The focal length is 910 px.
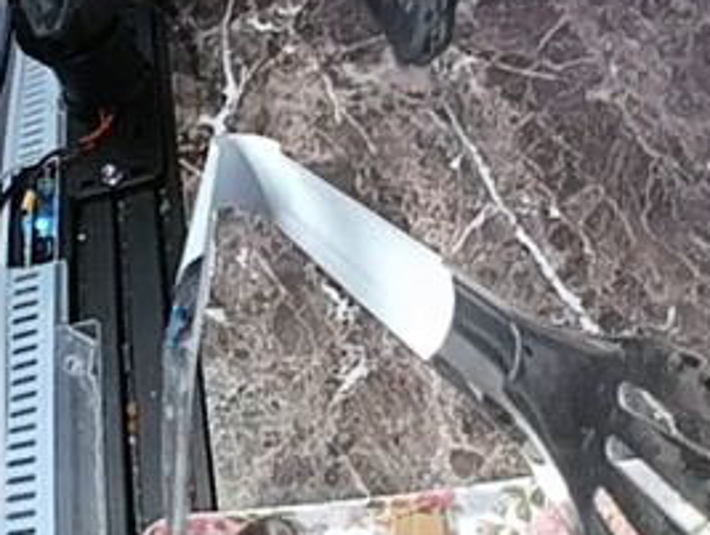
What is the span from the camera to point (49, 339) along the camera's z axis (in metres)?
0.533

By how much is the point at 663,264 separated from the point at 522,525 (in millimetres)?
167

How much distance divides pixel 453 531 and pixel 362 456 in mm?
64

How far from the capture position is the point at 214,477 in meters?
0.473

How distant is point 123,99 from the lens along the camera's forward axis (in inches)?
24.54

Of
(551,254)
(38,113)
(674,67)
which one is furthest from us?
(38,113)

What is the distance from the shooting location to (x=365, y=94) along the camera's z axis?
607 millimetres

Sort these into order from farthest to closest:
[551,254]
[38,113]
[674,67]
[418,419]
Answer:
[38,113]
[674,67]
[551,254]
[418,419]

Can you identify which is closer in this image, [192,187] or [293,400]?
[293,400]

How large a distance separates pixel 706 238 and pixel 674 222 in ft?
0.070

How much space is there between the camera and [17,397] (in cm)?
51.2

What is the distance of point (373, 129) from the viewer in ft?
1.932

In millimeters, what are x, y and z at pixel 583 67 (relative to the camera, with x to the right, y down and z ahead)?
(155, -127, 587)

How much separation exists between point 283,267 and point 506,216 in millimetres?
135

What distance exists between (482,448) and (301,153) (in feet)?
0.763

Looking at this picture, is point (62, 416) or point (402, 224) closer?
point (62, 416)

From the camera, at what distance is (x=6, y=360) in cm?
52.8

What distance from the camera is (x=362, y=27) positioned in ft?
2.109

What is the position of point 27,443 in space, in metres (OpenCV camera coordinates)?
(-0.183, 0.104, 0.494)

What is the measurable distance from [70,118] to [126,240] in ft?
0.401

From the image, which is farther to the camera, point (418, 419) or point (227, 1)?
point (227, 1)

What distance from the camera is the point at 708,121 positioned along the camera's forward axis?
545 millimetres

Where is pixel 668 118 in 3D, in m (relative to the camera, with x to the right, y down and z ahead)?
(0.200, -0.087, 0.552)
